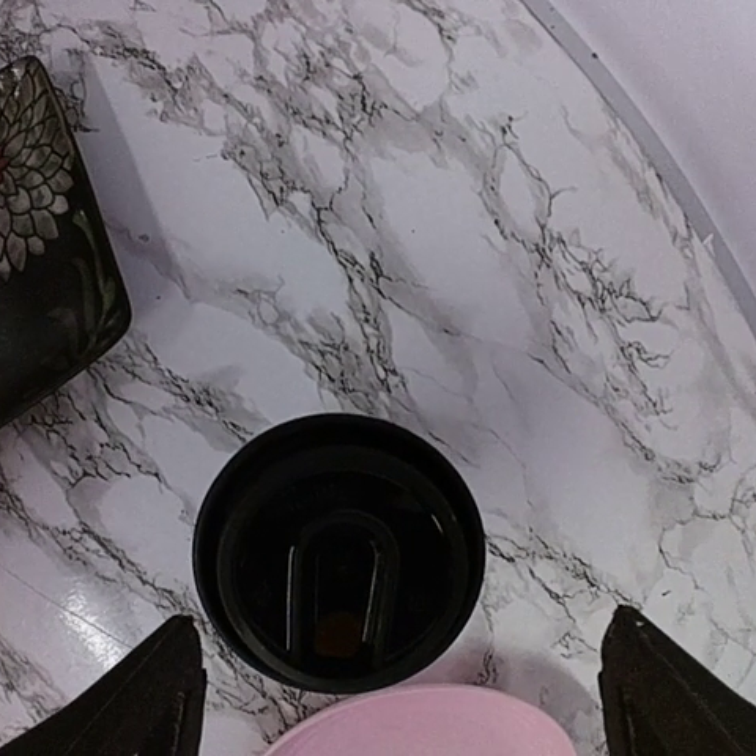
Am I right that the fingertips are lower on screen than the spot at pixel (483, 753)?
no
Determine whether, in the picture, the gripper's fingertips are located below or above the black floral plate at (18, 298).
below
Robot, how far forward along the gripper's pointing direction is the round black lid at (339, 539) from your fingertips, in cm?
4.8 centimetres
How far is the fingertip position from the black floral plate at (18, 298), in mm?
258 millimetres
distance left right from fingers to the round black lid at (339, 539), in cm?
1.7 centimetres left
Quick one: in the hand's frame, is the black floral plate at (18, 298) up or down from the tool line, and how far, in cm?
2.1 centimetres up
